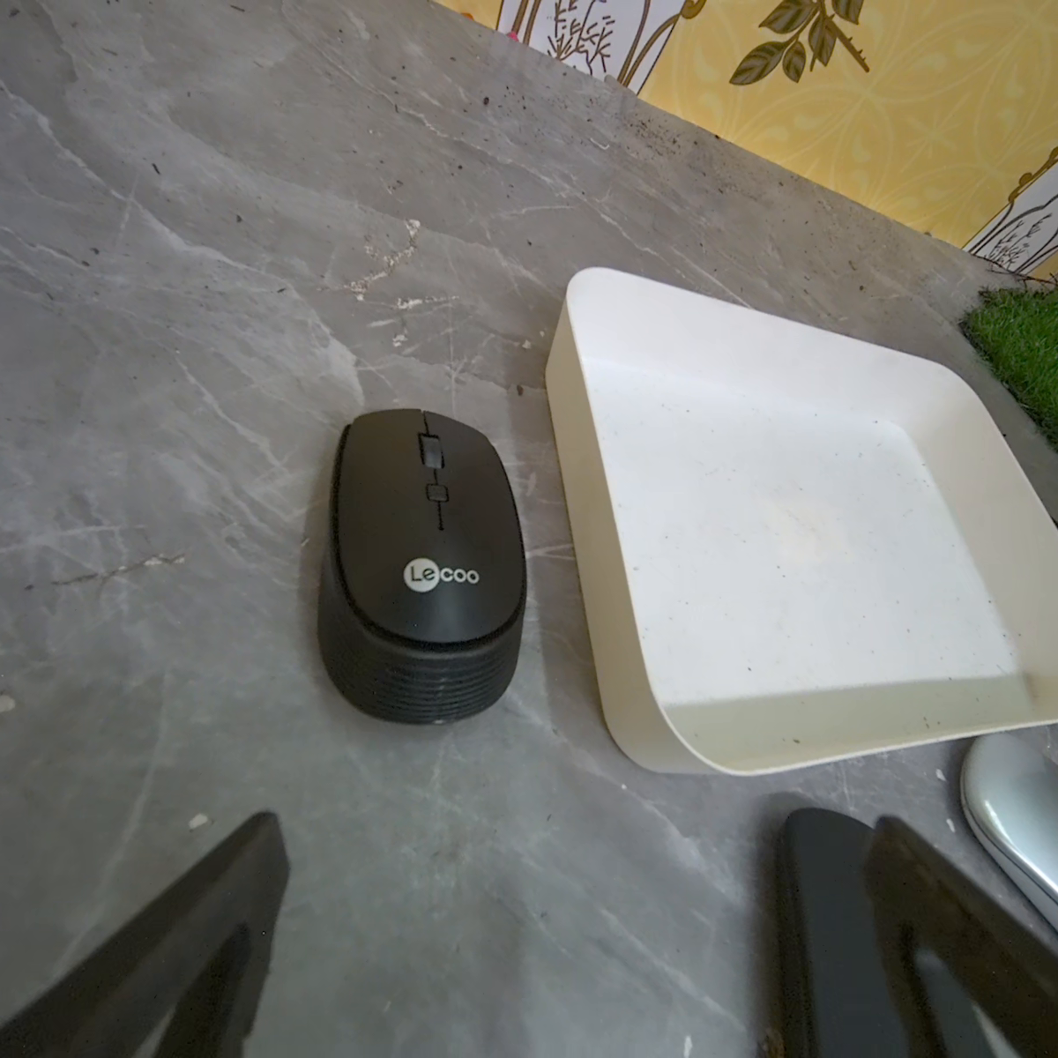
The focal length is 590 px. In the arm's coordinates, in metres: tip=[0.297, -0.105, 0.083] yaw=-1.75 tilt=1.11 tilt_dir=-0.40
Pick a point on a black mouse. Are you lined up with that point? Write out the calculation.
Black mouse: pixel (422, 578)
Spot straight below the gripper: (441, 884)
Error right in the image ≈ -0.022 m
Error up in the image ≈ 0.064 m
Image right, in the arm's axes = (cos(yaw), sin(yaw)) = (cos(-1.75), sin(-1.75)) = (-0.178, -0.984)
Image up, in the arm's axes = (-sin(yaw), cos(yaw)) = (0.984, -0.178)
Move = error right · image right + error up · image up = -0.022 · (-0.178, -0.984) + 0.064 · (0.984, -0.178) = (0.067, 0.010) m
Goal = tip + move = (0.297, -0.105) + (0.067, 0.010) = (0.364, -0.095) m
Distance to move = √(0.067² + 0.010²) = 0.068 m
Lined up (within 0.02 m)? 0.068 ≥ 0.02, so no
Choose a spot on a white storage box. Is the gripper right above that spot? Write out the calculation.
White storage box: pixel (839, 597)
Spot straight below the gripper: (441, 884)
Error right in the image ≈ 0.174 m
Error up in the image ≈ 0.113 m
Image right, in the arm's axes = (cos(yaw), sin(yaw)) = (cos(-1.75), sin(-1.75)) = (-0.178, -0.984)
Image up, in the arm's axes = (-sin(yaw), cos(yaw)) = (0.984, -0.178)
Move = error right · image right + error up · image up = 0.174 · (-0.178, -0.984) + 0.113 · (0.984, -0.178) = (0.080, -0.191) m
Goal = tip + move = (0.297, -0.105) + (0.080, -0.191) = (0.377, -0.296) m
Distance to move = √(0.080² + (-0.191)²) = 0.207 m
Lined up (within 0.02 m)? 0.207 ≥ 0.02, so no
